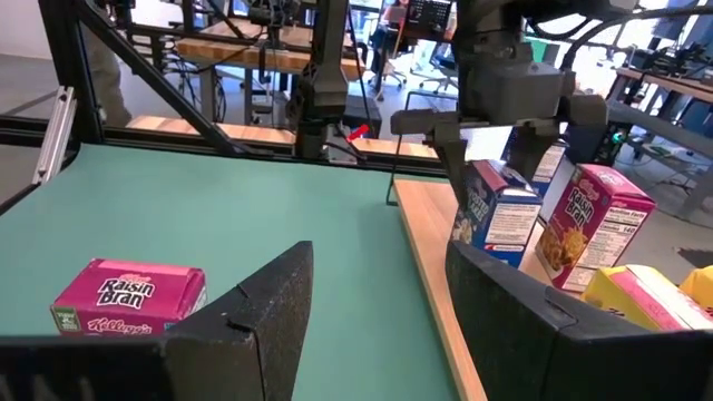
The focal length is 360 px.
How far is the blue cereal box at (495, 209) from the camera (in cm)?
31.3
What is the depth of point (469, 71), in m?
0.313
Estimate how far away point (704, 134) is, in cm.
273.2
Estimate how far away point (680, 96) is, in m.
2.960
